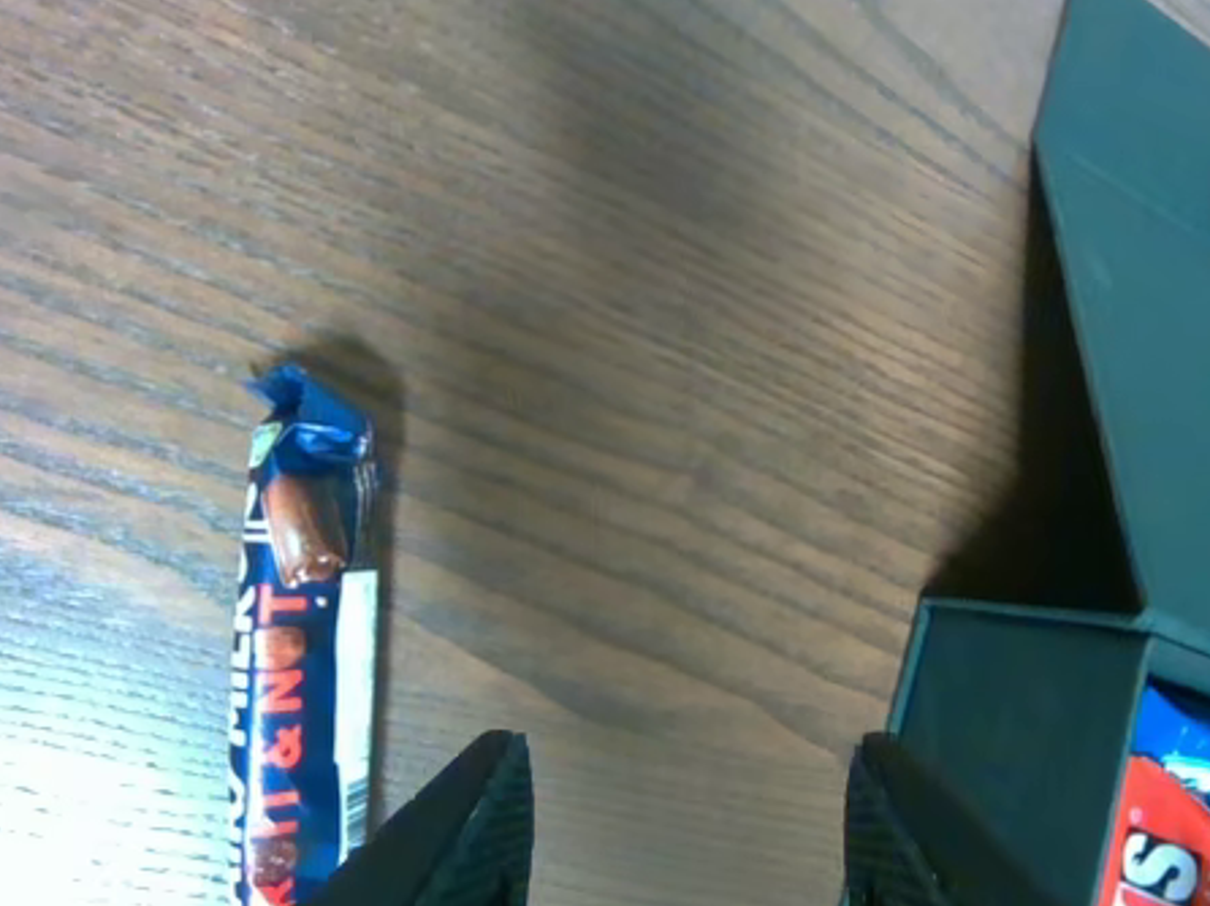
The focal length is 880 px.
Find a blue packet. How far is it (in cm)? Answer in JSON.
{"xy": [305, 638], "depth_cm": 18.2}
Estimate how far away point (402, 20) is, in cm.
22.4
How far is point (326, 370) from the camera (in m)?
0.213
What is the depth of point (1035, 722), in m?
0.222
